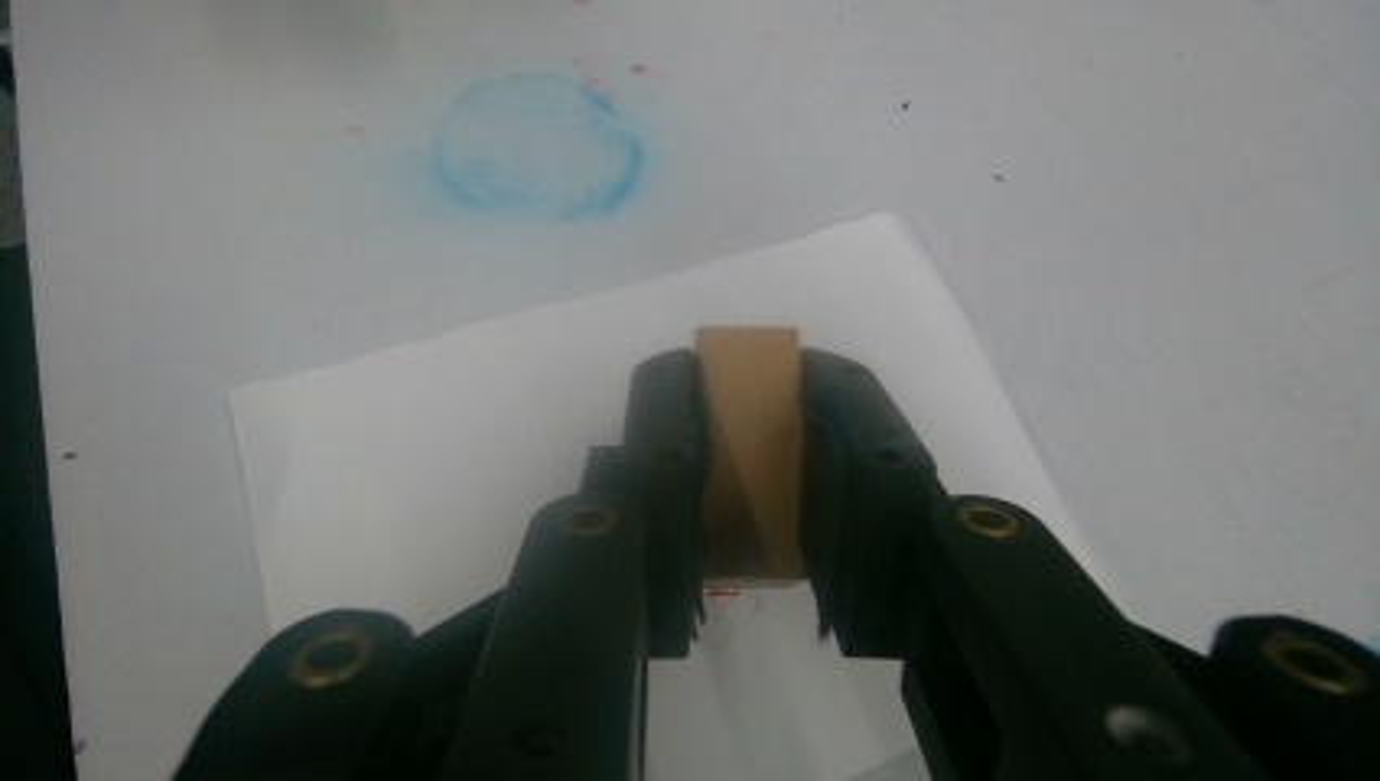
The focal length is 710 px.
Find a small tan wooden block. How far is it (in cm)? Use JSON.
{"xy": [750, 356], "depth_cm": 10.2}
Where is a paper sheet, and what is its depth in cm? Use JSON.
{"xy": [408, 447], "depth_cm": 13.4}
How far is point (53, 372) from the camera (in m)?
0.132
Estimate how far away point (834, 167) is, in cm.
17.5
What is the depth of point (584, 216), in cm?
16.0
